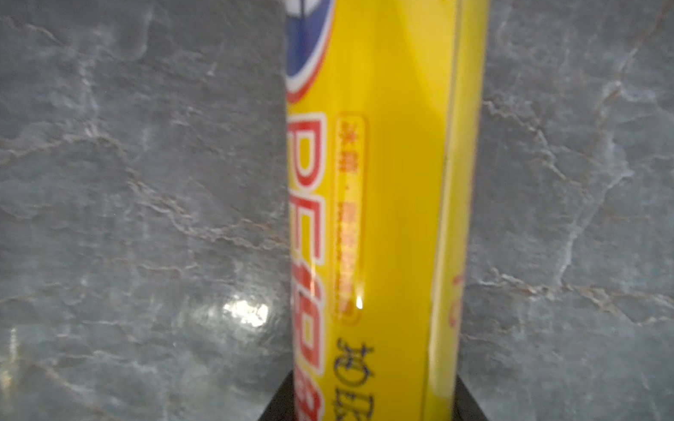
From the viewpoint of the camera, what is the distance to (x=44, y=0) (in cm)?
8.2

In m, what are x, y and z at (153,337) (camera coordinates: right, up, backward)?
(-0.059, -0.039, -0.097)

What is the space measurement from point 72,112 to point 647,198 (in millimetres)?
173

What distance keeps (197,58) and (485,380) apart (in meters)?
0.132

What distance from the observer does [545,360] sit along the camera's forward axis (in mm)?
94

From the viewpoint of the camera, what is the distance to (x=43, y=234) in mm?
93

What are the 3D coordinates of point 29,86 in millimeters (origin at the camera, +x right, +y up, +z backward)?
(-82, 31, -86)

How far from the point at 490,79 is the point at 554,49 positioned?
20 mm

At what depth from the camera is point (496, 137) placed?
0.083m

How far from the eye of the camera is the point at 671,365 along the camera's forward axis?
0.094 metres

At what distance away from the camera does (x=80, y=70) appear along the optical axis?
85mm

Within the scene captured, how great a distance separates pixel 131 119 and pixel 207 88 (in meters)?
0.023

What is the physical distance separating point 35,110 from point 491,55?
0.416ft

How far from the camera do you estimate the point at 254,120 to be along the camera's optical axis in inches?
3.35

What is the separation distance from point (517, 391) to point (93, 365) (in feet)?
0.476

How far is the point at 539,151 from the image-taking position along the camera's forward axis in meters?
0.083

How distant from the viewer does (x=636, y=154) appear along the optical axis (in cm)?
8.2

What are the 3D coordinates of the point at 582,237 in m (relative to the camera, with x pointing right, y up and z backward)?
(0.080, -0.008, -0.087)
